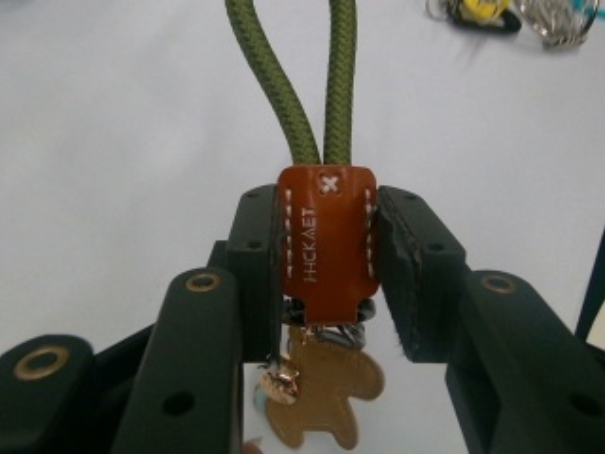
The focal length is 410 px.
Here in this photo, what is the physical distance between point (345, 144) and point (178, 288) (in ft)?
0.195

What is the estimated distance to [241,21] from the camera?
0.108 metres

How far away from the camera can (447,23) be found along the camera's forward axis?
0.763ft

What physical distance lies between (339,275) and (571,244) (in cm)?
16.6

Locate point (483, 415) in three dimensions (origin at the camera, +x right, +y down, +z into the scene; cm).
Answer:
(3.0, 3.1, 6.7)

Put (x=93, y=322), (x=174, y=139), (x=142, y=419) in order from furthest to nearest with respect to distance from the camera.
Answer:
(x=174, y=139) → (x=93, y=322) → (x=142, y=419)

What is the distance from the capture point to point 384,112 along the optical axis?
0.208 m

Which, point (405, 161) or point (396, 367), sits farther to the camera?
point (405, 161)

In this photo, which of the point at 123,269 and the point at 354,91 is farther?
the point at 354,91

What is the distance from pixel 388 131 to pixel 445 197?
43mm

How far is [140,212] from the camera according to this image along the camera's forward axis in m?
0.173

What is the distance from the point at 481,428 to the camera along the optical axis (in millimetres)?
66

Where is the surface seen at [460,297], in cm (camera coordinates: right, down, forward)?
(2.9, 1.3, 7.6)

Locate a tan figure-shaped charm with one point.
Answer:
[324,398]

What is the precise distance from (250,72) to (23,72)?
0.101 m

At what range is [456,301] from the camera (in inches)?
3.06

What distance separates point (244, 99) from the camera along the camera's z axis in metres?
0.196

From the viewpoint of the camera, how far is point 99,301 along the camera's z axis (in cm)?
16.1
